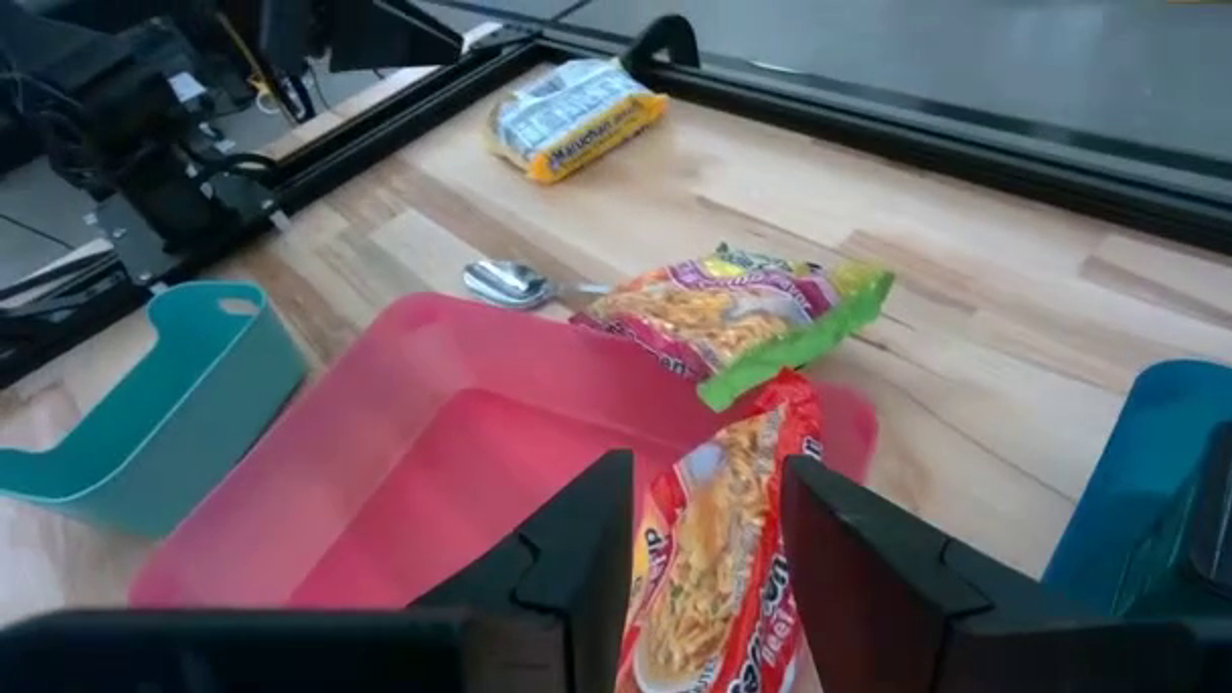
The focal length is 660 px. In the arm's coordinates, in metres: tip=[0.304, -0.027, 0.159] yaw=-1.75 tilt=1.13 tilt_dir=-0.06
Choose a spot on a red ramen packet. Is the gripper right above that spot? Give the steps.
Red ramen packet: pixel (714, 625)
Going straight down, the gripper lands at: (766, 651)
Offset right in the image ≈ -0.013 m
Offset up in the image ≈ 0.010 m
Image right, in the arm's axes = (cos(yaw), sin(yaw)) = (cos(-1.75), sin(-1.75)) = (-0.178, -0.984)
Image up, in the arm's axes = (-sin(yaw), cos(yaw)) = (0.984, -0.178)
Move = offset right × image right + offset up × image up = -0.013 × (-0.178, -0.984) + 0.010 × (0.984, -0.178) = (0.012, 0.011) m
Target = tip + move = (0.304, -0.027) + (0.012, 0.011) = (0.316, -0.016) m
Length of the move = √(0.012² + 0.011²) = 0.016 m
Lined up (within 0.02 m)? 0.016 < 0.02, so yes
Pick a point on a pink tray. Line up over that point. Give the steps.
Pink tray: pixel (475, 402)
Going straight down, the gripper lands at: (766, 651)
Offset right in the image ≈ -0.157 m
Offset up in the image ≈ 0.186 m
Image right, in the arm's axes = (cos(yaw), sin(yaw)) = (cos(-1.75), sin(-1.75)) = (-0.178, -0.984)
Image up, in the arm's axes = (-sin(yaw), cos(yaw)) = (0.984, -0.178)
Move = offset right × image right + offset up × image up = -0.157 × (-0.178, -0.984) + 0.186 × (0.984, -0.178) = (0.211, 0.121) m
Target = tip + move = (0.304, -0.027) + (0.211, 0.121) = (0.515, 0.094) m
Length of the move = √(0.211² + 0.121²) = 0.243 m
Lined up already (within 0.02 m)? 0.243 ≥ 0.02, so no
